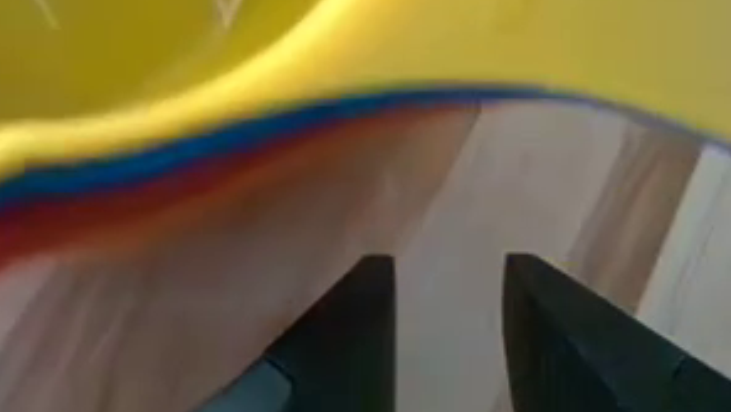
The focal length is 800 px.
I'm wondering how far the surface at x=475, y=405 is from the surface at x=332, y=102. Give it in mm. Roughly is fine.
81mm
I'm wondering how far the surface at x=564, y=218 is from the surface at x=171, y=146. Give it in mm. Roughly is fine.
97mm
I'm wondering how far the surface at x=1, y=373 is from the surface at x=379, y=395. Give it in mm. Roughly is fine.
64mm
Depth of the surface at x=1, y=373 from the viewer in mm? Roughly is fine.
112mm
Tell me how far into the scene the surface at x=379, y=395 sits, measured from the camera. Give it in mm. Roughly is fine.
75mm
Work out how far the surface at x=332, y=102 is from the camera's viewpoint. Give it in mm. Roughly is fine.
67mm
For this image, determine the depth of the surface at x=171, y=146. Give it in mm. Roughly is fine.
62mm
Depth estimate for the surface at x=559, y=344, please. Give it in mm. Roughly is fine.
82mm
